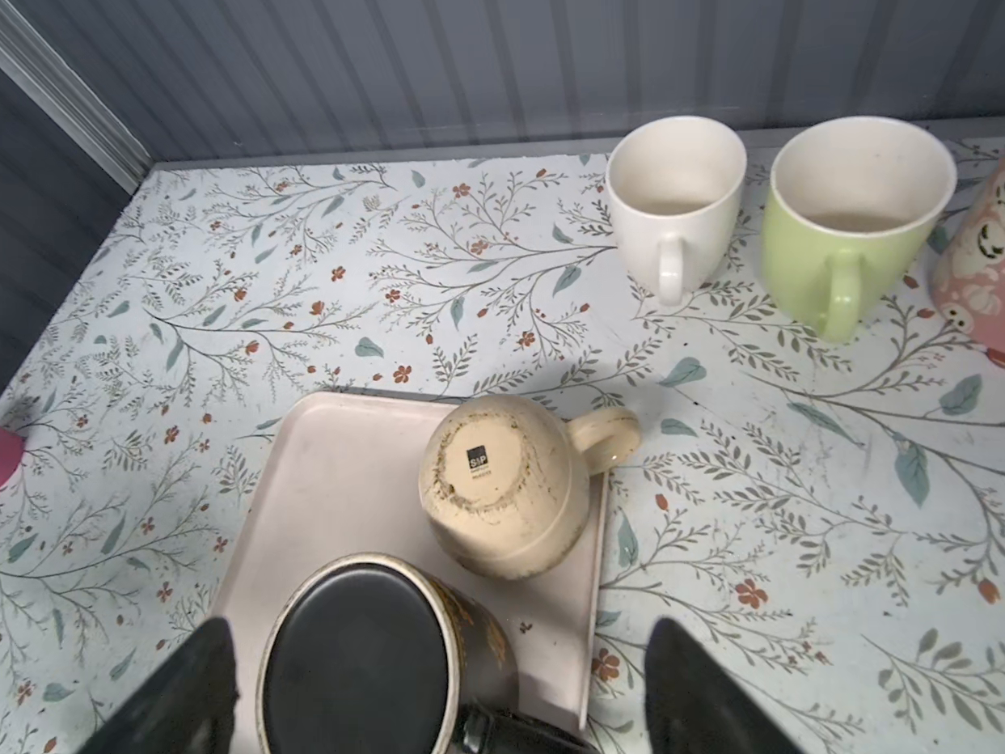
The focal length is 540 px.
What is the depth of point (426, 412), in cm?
42.3
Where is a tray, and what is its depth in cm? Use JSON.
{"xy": [335, 498], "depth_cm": 41.7}
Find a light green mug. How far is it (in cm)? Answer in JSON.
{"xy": [864, 175], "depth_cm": 32.7}
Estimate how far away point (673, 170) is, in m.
0.378
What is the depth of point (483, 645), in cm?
26.6
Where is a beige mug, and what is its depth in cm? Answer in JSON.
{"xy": [508, 464], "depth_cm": 28.9}
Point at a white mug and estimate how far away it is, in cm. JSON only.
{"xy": [681, 161], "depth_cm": 37.2}
